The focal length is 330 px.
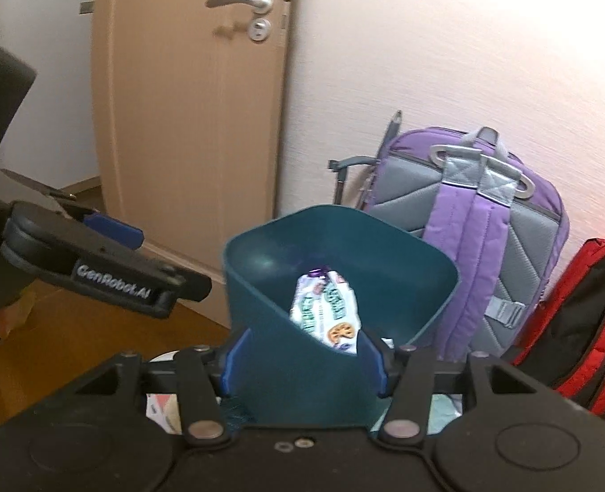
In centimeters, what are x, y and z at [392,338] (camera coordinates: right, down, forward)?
(13.5, 13.9, 47.5)

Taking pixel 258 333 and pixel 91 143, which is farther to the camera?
pixel 91 143

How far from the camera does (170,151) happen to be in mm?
888

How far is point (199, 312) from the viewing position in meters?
1.177

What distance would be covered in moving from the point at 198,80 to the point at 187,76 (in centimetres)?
4.1

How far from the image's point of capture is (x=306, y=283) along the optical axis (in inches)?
19.02

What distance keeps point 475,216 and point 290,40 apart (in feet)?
1.977

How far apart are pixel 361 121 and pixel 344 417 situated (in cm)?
58.2

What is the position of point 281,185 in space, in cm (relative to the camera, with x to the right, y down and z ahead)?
(-5.7, -16.3, 89.2)

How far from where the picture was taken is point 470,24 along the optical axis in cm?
44.2

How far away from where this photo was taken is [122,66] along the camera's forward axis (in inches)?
32.31

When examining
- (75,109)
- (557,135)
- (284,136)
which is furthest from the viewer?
(75,109)

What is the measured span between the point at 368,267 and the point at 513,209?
8.83 inches

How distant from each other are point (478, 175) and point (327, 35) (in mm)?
484

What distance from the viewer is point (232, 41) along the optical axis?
64.9cm

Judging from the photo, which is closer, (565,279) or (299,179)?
(565,279)

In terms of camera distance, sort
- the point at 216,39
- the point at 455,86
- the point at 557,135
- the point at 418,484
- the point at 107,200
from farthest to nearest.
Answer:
the point at 107,200, the point at 216,39, the point at 455,86, the point at 557,135, the point at 418,484

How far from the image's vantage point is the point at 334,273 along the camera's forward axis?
1.603 ft

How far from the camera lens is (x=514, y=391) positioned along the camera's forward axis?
0.067m

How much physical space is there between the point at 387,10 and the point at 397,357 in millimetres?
681

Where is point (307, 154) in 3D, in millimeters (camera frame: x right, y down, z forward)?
(12, -227, 802)

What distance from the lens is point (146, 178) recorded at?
989mm

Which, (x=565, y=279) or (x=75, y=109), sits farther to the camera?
(x=75, y=109)
